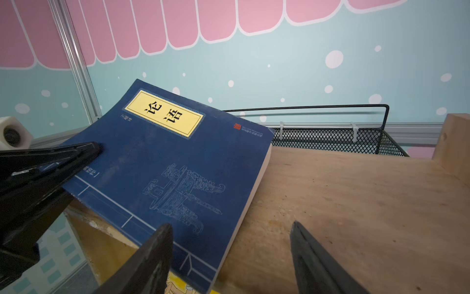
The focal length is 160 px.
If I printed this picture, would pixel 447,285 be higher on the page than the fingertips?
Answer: no
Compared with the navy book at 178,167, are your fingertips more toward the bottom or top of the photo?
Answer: bottom
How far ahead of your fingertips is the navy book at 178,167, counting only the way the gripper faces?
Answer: 2.3 in
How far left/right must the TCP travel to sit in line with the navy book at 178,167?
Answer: 1.7 in left
